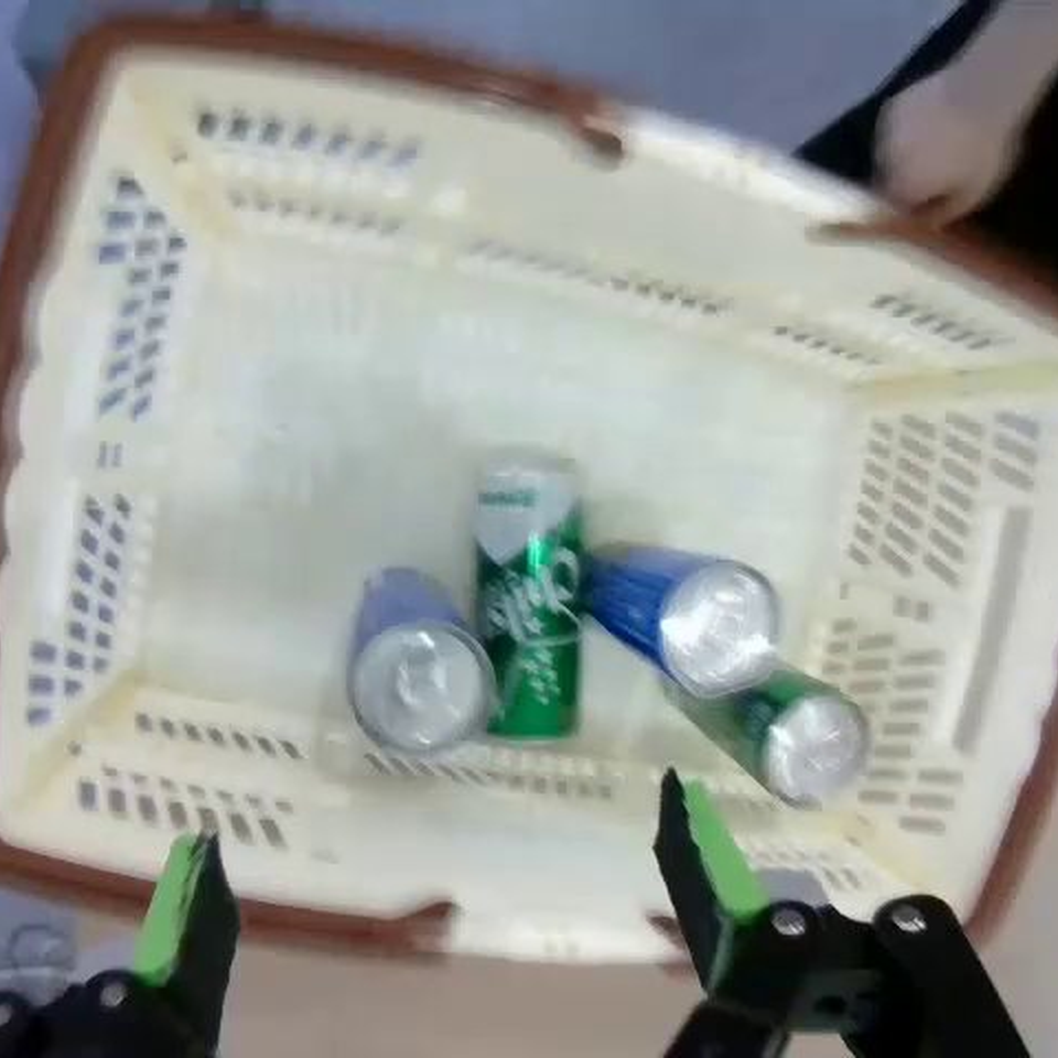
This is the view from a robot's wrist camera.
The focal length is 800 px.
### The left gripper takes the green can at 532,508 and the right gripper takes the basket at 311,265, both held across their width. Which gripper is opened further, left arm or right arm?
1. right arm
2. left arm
1

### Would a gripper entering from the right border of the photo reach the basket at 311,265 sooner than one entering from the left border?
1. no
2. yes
1

